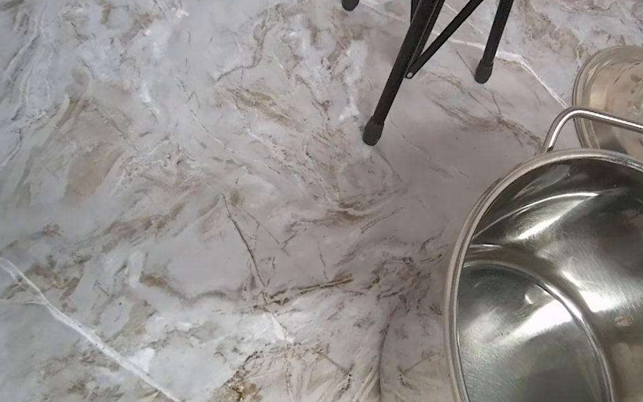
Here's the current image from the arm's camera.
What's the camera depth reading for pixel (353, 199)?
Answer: Approx. 451 mm.
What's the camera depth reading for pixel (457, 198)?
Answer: Approx. 471 mm.
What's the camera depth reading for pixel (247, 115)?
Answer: Approx. 473 mm.
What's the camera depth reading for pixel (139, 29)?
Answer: Approx. 497 mm.
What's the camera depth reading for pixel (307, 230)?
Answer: Approx. 428 mm.
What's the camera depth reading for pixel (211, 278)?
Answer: Approx. 393 mm.
